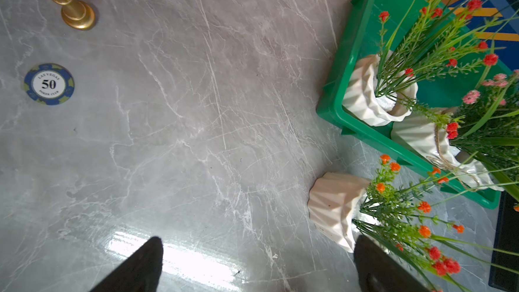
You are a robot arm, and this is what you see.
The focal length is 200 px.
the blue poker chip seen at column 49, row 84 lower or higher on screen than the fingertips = Higher.
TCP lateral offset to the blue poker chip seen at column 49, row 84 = Left: 0.219 metres.
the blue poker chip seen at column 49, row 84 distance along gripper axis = 0.143 metres.
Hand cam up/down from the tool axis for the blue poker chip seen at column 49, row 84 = Up.
